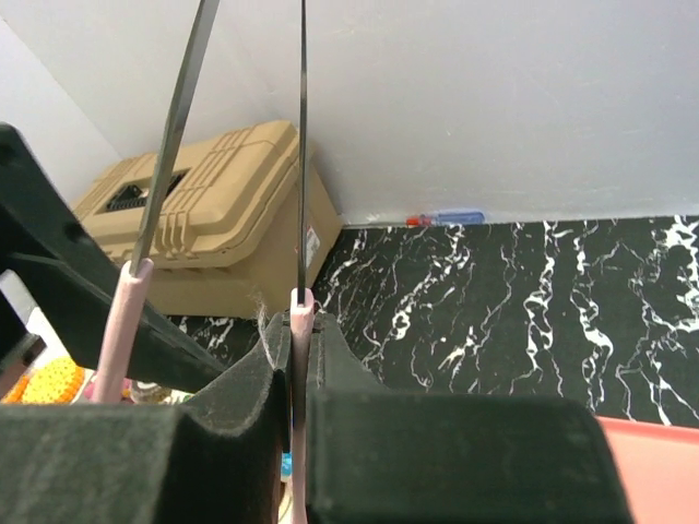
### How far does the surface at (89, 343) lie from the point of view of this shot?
17.8 cm.

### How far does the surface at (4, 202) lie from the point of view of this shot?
14.4 cm.

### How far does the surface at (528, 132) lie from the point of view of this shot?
56.9 cm.

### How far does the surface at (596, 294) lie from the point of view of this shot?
51.5 cm.

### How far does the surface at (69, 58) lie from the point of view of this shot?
78.5 cm.

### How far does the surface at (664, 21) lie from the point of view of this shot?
44.3 cm.

